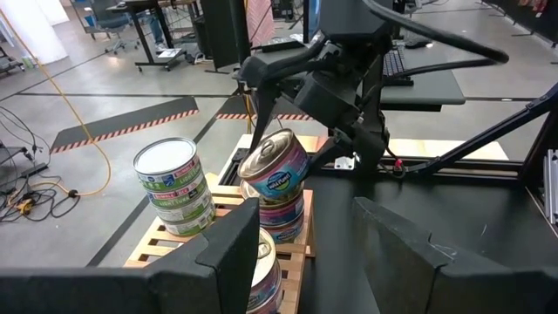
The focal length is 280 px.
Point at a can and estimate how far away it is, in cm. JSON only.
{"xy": [274, 167], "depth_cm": 32.9}
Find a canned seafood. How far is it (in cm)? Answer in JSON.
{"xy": [167, 166], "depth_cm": 36.7}
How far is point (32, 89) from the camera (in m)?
4.125
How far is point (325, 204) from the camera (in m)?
0.677
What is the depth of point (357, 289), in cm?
50.5
